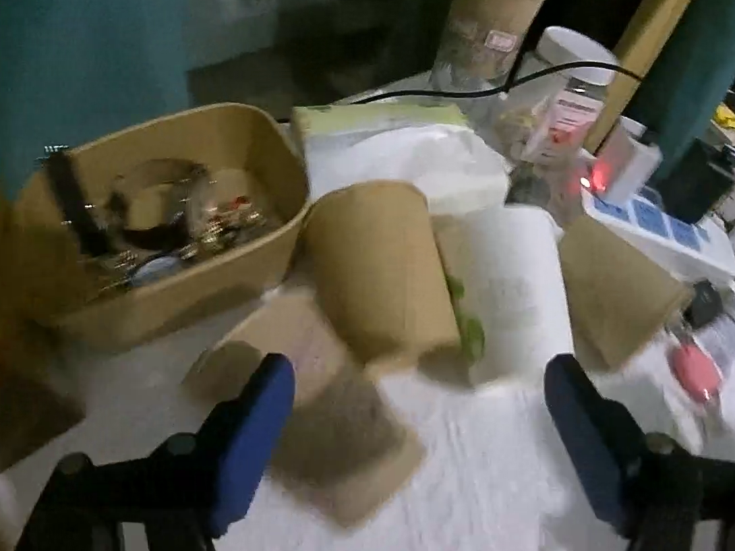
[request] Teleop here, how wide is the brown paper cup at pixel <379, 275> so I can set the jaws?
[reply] Something like 6.4 centimeters.
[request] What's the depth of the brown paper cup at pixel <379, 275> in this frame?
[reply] I'd estimate 19.5 centimeters.
